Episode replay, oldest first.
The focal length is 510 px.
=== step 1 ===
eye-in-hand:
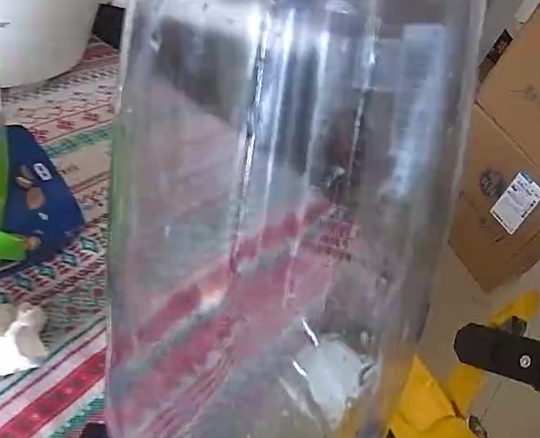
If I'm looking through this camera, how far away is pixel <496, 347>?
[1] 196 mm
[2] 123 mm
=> [1] 196 mm
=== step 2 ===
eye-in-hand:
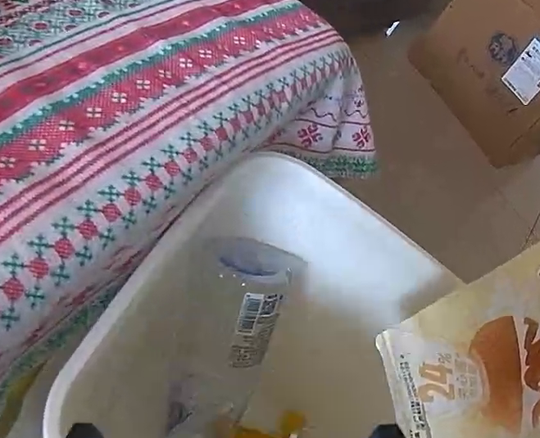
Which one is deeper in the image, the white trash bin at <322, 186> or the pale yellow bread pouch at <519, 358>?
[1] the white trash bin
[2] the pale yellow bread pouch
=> [1] the white trash bin
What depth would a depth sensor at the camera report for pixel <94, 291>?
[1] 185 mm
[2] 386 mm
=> [1] 185 mm
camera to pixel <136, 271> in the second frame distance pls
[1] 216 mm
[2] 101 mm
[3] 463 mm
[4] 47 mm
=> [1] 216 mm
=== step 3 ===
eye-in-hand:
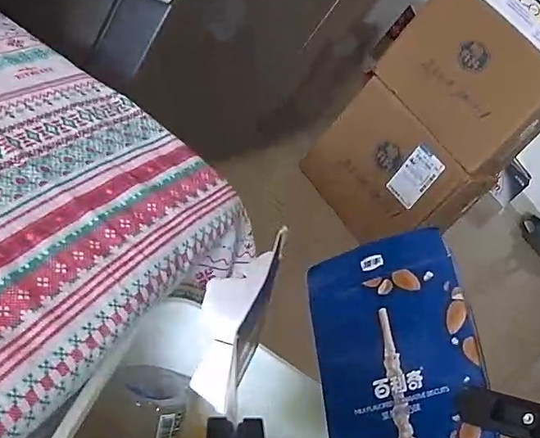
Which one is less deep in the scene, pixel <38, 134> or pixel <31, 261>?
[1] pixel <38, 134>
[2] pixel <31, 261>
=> [2] pixel <31, 261>
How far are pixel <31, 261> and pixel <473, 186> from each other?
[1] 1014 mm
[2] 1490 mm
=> [1] 1014 mm
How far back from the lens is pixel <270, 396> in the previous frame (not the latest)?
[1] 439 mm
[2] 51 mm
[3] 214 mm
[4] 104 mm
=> [1] 439 mm
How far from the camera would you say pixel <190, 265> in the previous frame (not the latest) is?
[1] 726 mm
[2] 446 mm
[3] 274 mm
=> [3] 274 mm
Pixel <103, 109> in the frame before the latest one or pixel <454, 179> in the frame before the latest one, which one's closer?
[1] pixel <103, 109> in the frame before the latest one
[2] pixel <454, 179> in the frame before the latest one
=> [1] pixel <103, 109> in the frame before the latest one
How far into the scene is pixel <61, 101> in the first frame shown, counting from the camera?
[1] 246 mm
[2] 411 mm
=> [2] 411 mm
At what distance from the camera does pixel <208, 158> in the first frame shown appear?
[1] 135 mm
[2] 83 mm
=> [2] 83 mm
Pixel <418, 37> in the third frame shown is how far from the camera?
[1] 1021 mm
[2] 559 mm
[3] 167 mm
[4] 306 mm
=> [1] 1021 mm
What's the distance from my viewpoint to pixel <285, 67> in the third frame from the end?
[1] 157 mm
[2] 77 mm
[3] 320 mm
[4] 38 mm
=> [2] 77 mm
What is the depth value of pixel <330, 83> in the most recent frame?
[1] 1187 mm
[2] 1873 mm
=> [1] 1187 mm
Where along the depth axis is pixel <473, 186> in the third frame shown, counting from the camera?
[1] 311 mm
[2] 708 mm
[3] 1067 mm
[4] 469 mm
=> [3] 1067 mm
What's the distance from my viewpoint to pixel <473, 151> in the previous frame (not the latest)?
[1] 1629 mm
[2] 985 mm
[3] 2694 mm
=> [2] 985 mm
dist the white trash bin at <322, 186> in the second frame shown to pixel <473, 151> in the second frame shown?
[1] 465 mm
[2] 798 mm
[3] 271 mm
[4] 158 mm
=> [2] 798 mm
